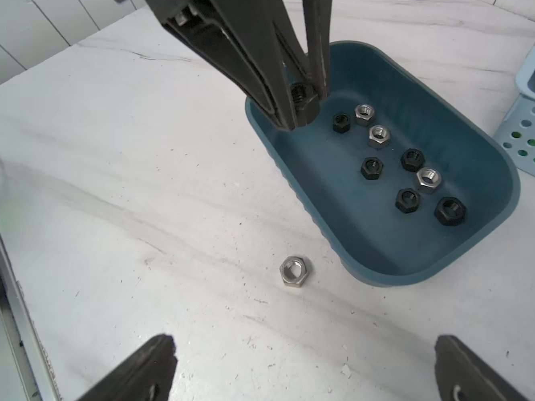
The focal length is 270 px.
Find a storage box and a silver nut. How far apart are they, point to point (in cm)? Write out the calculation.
Storage box: pixel (510, 188), depth ≈ 21.1 cm
Silver nut: pixel (295, 271), depth ≈ 25.7 cm
Difference across the image ≈ 18.5 cm
Depth difference = 25.7 - 21.1 = 4.6 cm
Total distance = √(difference across the image² + depth difference²) = √(18.5² + 4.6²) = 19.1 cm
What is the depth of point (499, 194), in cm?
22.7
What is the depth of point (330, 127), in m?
0.34
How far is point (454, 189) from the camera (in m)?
0.28
